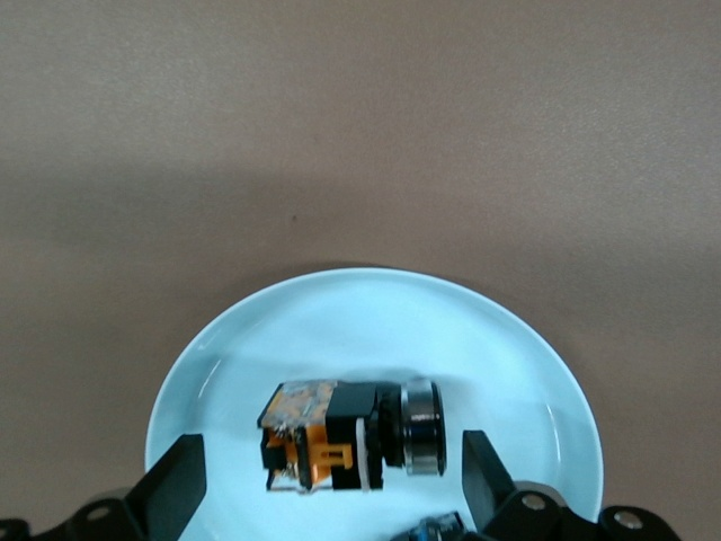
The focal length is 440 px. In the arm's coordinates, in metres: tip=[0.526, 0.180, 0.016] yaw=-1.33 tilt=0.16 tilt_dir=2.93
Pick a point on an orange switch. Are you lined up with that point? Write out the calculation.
Orange switch: at (350, 437)
Where the gripper would land: (336, 440)
Offset right in the picture: about 0.006 m
Offset up in the picture: about 0.009 m
Picture right, in the arm's axes = (cos(yaw), sin(yaw)) = (cos(-1.33), sin(-1.33)) = (0.238, -0.971)
Picture up, in the arm's axes = (-sin(yaw), cos(yaw)) = (0.971, 0.238)
Move = offset right * picture right + offset up * picture up = 0.006 * (0.238, -0.971) + 0.009 * (0.971, 0.238) = (0.010, -0.004) m
Goal = tip + move = (0.526, 0.180) + (0.010, -0.004) = (0.536, 0.176) m
Length of the move = sqrt(0.010^2 + (-0.004)^2) = 0.011 m
Lined up (within 0.02 m)? 0.011 < 0.02, so yes
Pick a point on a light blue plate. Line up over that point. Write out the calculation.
Light blue plate: at (339, 327)
Where the gripper would land: (336, 440)
Offset right in the picture: about -0.001 m
Offset up in the picture: about 0.036 m
Picture right, in the arm's axes = (cos(yaw), sin(yaw)) = (cos(-1.33), sin(-1.33)) = (0.238, -0.971)
Picture up, in the arm's axes = (-sin(yaw), cos(yaw)) = (0.971, 0.238)
Move = offset right * picture right + offset up * picture up = -0.001 * (0.238, -0.971) + 0.036 * (0.971, 0.238) = (0.035, 0.010) m
Goal = tip + move = (0.526, 0.180) + (0.035, 0.010) = (0.561, 0.190) m
Length of the move = sqrt(0.035^2 + 0.010^2) = 0.036 m
Already lined up (within 0.02 m)? 0.036 >= 0.02, so no
